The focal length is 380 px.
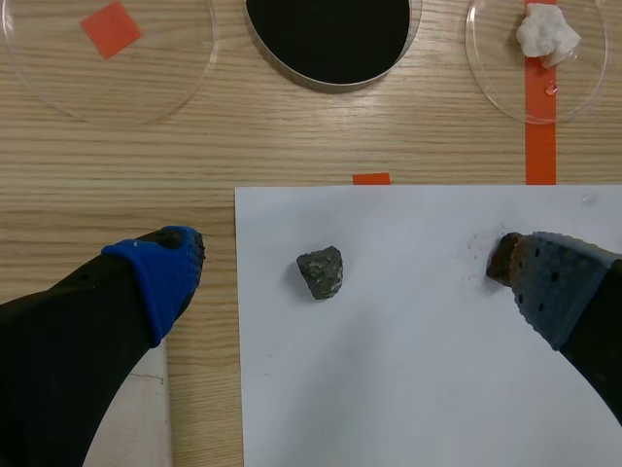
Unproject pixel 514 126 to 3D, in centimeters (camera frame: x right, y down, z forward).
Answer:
(11.2, -6.4, 21.2)

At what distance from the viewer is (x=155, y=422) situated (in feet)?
0.55

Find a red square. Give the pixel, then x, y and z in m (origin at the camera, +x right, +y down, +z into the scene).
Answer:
[112, 29], at (-0.092, -0.096, 0.172)

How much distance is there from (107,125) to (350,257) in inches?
5.14

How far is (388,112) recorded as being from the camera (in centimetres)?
19.8

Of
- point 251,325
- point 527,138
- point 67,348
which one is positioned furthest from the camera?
point 527,138

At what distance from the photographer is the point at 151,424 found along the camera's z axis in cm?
16.7

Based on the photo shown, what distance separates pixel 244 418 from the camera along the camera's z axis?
18.8 cm

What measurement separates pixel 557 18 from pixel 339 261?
0.569 feet

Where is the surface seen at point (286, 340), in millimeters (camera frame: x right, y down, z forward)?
(-14, 50, 191)

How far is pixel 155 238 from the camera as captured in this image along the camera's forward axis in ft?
0.33

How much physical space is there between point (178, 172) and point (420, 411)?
6.93 inches

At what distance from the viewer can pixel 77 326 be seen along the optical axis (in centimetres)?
6.7

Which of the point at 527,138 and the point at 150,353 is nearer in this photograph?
the point at 150,353

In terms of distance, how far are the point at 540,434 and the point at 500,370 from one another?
4.9 cm

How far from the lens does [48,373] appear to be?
6.0 centimetres

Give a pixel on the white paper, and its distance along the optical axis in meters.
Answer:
(408,390), 0.205 meters

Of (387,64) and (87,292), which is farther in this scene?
(387,64)

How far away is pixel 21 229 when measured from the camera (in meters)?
0.17
